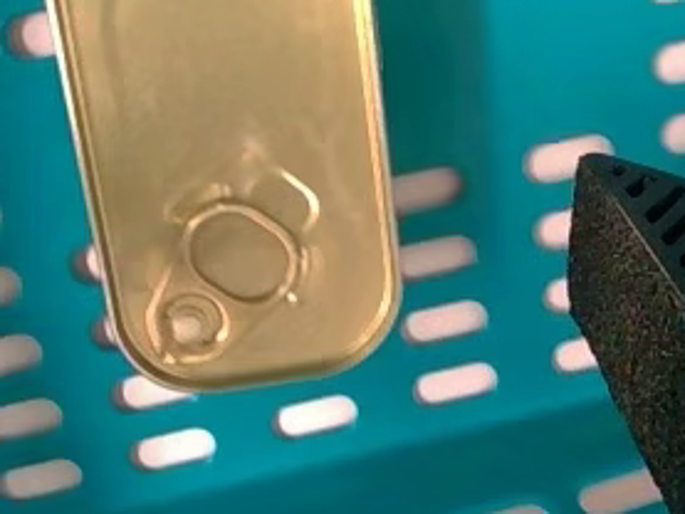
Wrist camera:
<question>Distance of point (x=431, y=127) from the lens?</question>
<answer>around 22 centimetres</answer>
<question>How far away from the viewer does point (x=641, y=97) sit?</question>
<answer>around 23 centimetres</answer>
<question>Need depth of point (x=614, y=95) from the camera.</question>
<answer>around 23 centimetres</answer>
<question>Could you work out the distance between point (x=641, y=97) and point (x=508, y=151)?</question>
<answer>around 3 centimetres</answer>
